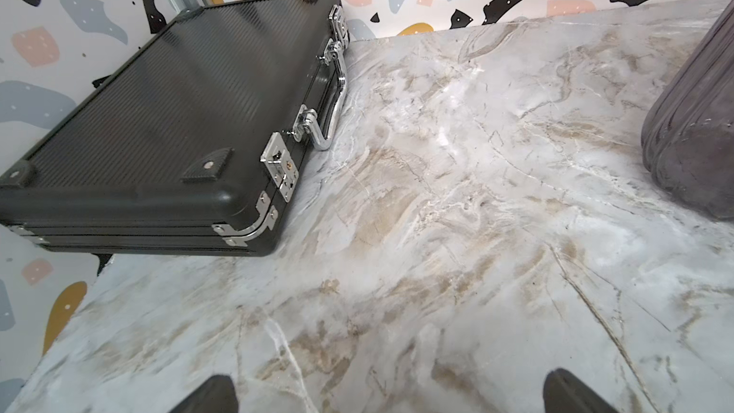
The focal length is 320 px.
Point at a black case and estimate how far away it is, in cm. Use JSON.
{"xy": [166, 169], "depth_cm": 20.6}
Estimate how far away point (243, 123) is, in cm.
22.2
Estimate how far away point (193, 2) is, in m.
0.404
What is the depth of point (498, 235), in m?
0.210
